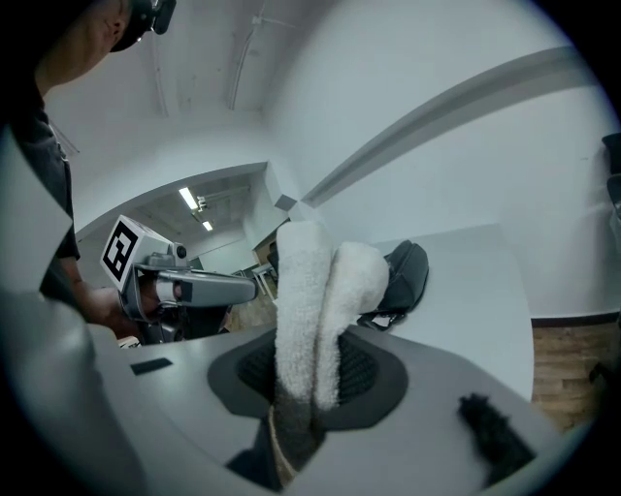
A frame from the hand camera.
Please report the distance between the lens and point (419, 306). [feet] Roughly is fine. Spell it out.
one foot
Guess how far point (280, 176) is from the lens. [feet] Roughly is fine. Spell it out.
five feet
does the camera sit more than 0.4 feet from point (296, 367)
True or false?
false
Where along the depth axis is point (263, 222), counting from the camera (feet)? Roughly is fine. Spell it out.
eleven feet
